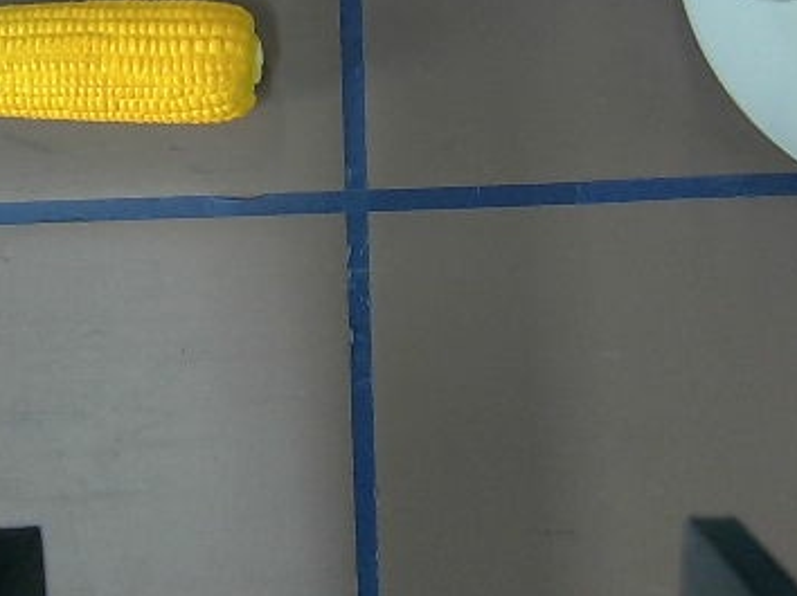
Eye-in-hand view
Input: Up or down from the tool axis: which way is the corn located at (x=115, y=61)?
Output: Up.
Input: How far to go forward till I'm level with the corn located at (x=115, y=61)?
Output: Roughly 10.5 in.
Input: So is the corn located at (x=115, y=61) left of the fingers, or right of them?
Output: Left.
